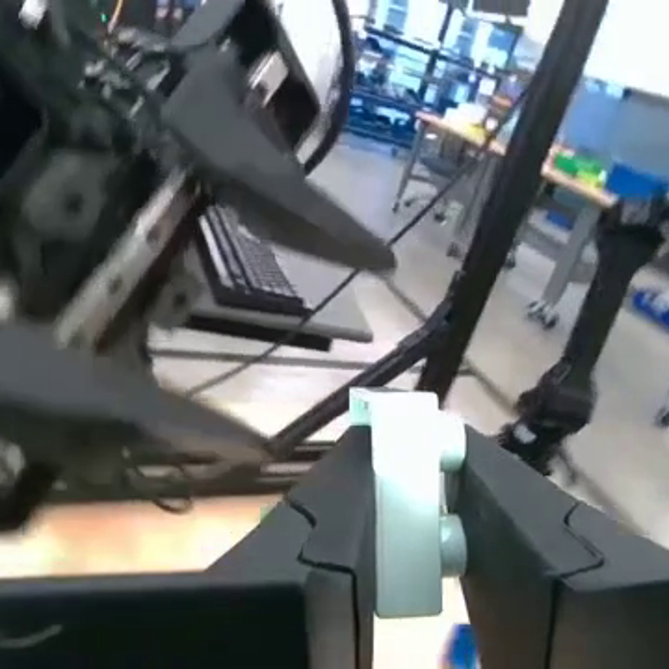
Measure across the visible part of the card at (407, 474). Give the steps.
Real span ≈ 3.2 cm
Endpoints: (407, 393), (407, 616)
Span in pixels = 616 - 393 = 223 px
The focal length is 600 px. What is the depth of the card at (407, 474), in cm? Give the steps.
Depth = focal length × real span / span in pixels = 600 × 3.2 / 223 = 8.6 cm
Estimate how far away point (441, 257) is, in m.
4.75
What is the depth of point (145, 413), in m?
0.15
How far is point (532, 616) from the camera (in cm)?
6.4
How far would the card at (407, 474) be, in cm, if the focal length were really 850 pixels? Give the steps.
Depth = focal length × real span / span in pixels = 850 × 3.2 / 223 = 12.2 cm
